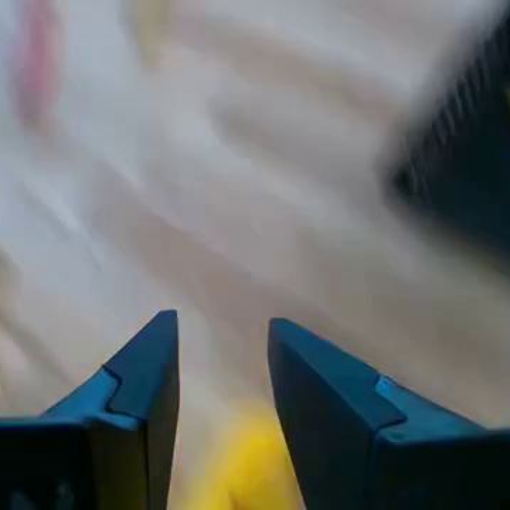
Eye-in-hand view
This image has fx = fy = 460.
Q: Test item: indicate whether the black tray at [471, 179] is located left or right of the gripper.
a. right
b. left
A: a. right
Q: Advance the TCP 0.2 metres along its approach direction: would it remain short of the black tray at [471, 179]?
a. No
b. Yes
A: a. No
